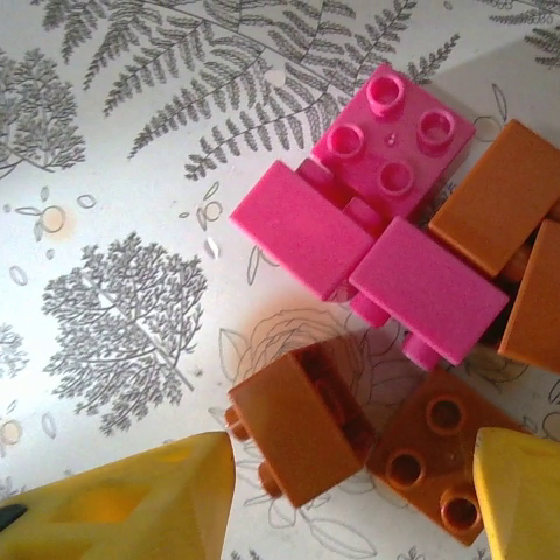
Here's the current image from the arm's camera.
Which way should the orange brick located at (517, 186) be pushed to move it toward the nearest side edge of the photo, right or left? right
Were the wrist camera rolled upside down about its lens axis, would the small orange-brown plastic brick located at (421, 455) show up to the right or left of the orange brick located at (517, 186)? right
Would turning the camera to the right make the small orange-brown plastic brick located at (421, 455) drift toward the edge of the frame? no
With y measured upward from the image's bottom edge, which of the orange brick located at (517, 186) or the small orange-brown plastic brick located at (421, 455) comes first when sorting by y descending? the orange brick
